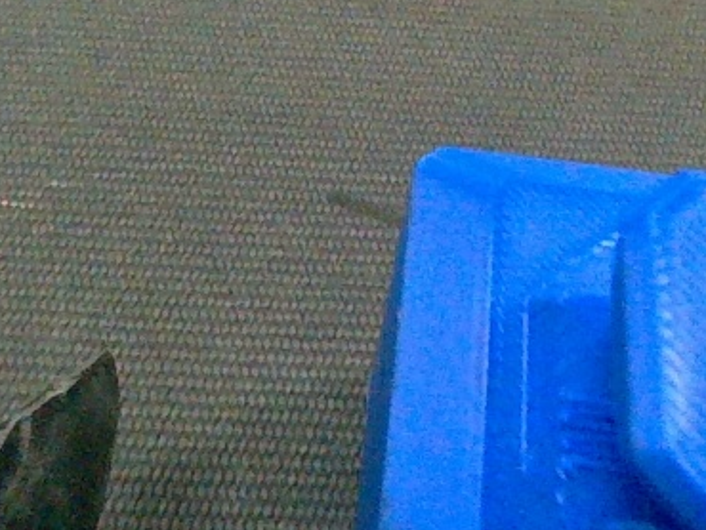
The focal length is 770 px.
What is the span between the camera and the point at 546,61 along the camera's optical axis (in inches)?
6.74

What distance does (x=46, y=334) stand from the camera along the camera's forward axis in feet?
0.449

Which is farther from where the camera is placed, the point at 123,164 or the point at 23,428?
the point at 123,164

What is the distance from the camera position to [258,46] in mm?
173

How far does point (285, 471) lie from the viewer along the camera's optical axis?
125mm

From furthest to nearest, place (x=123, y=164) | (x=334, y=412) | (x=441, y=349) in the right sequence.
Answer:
(x=123, y=164)
(x=334, y=412)
(x=441, y=349)

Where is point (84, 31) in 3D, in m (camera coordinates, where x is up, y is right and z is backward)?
(0.053, -0.061, -0.174)

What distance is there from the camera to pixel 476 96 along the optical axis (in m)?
0.165

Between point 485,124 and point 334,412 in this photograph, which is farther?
point 485,124

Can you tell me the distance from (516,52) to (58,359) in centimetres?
11.5

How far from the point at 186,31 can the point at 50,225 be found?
0.057 m

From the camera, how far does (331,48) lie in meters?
0.172

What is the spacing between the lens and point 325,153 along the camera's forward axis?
0.157 m

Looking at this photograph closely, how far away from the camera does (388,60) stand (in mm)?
170

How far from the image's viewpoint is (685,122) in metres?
0.163

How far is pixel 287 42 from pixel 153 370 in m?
0.082

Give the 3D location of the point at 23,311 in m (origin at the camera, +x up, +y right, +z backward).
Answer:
(-0.008, -0.059, -0.139)

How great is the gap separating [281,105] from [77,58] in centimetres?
4.8

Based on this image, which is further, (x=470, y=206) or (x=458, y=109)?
(x=458, y=109)

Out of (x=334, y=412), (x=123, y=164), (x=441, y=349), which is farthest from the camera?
(x=123, y=164)

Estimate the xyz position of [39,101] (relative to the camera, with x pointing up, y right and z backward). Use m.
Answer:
(0.035, -0.067, -0.164)

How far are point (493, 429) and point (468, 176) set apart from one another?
0.026 m
